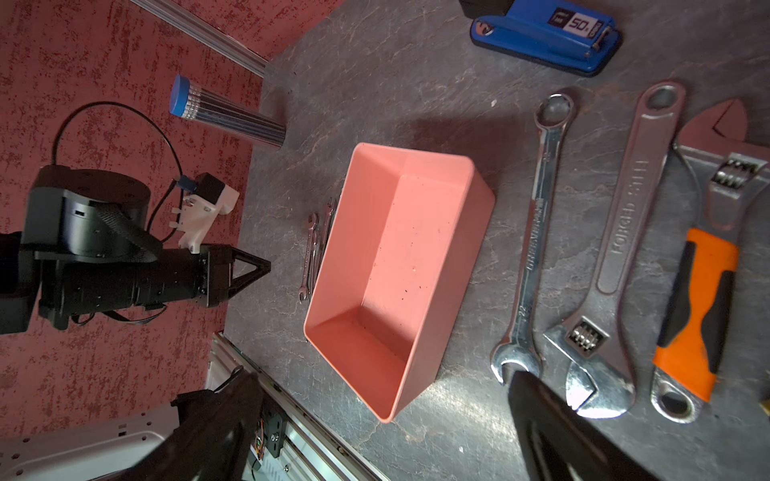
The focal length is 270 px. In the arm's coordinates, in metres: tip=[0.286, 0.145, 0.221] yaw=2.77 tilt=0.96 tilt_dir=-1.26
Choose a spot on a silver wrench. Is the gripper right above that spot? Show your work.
Silver wrench: at (535, 233)
Where the gripper would land: (534, 337)
Gap right in the picture ~ 0.011 m
Gap up in the picture ~ 0.089 m
Picture right, in the arm's axes = (cos(yaw), sin(yaw)) = (cos(2.77), sin(2.77)) = (-0.932, 0.363)
Picture up, in the arm's axes = (-sin(yaw), cos(yaw)) = (-0.363, -0.932)
Move = gap right * picture right + gap up * picture up = 0.011 * (-0.932, 0.363) + 0.089 * (-0.363, -0.932) = (-0.043, -0.079) m
New position = tip + move = (0.286, 0.145) + (-0.043, -0.079) = (0.243, 0.066) m
Distance to move = sqrt((-0.043)**2 + (-0.079)**2) = 0.090 m
Lined up (within 0.02 m)? 0.090 >= 0.02, so no
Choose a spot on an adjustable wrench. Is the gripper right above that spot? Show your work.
Adjustable wrench: at (621, 217)
Where the gripper would land: (534, 337)
Gap right in the picture ~ 0.073 m
Gap up in the picture ~ 0.092 m
Picture right, in the arm's axes = (cos(yaw), sin(yaw)) = (cos(2.77), sin(2.77)) = (-0.932, 0.363)
Picture up, in the arm's axes = (-sin(yaw), cos(yaw)) = (-0.363, -0.932)
Move = gap right * picture right + gap up * picture up = 0.073 * (-0.932, 0.363) + 0.092 * (-0.363, -0.932) = (-0.101, -0.059) m
New position = tip + move = (0.286, 0.145) + (-0.101, -0.059) = (0.185, 0.086) m
Distance to move = sqrt((-0.101)**2 + (-0.059)**2) = 0.117 m
Lined up (within 0.02 m)? 0.117 >= 0.02, so no
